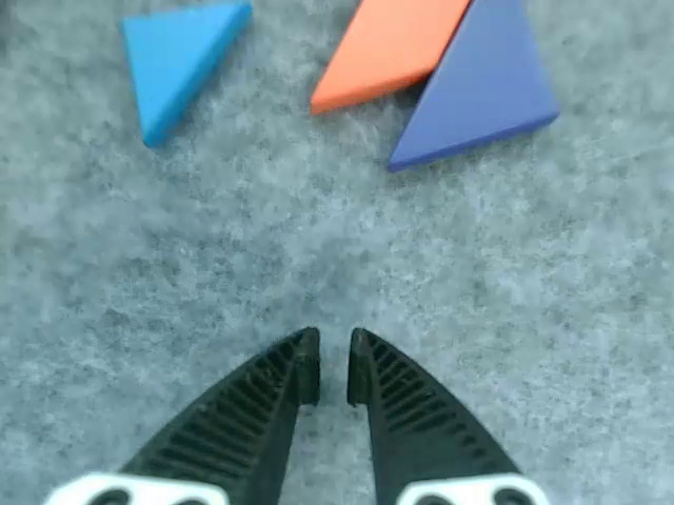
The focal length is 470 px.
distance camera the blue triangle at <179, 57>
The camera is 12.5 cm from the blue triangle at <179, 57>.
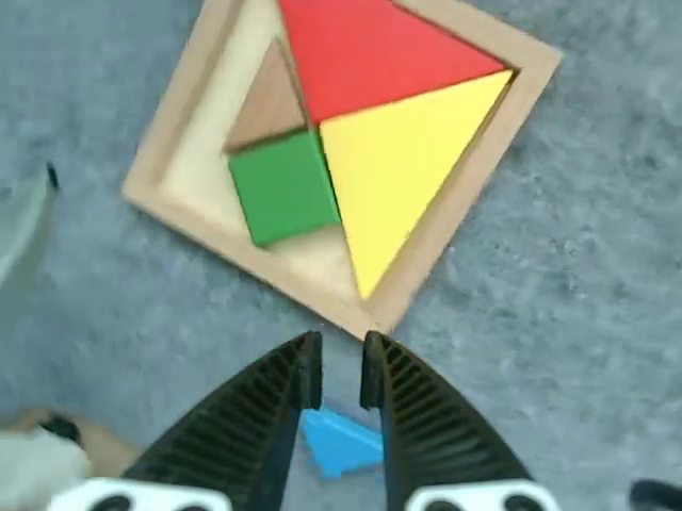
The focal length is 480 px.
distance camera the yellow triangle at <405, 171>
The camera is 16.7 cm from the yellow triangle at <405, 171>.
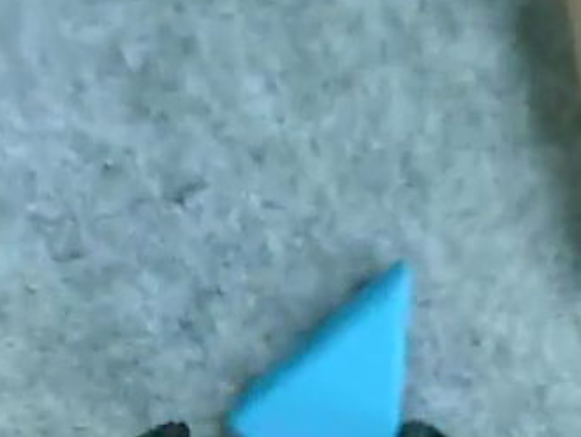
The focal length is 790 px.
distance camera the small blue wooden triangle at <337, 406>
The camera is 11.0 cm from the small blue wooden triangle at <337, 406>.
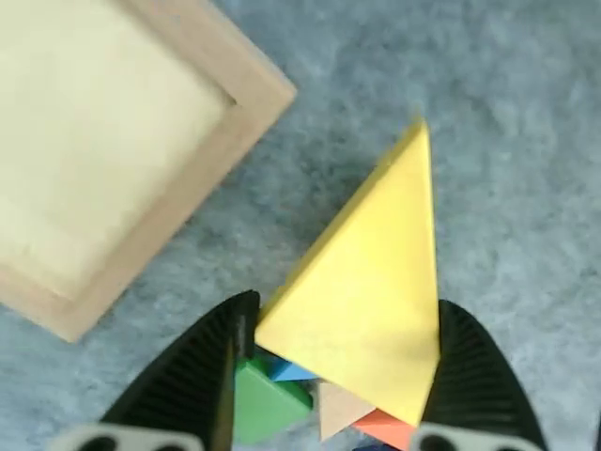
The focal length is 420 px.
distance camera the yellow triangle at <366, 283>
The camera is 10.3 cm from the yellow triangle at <366, 283>.
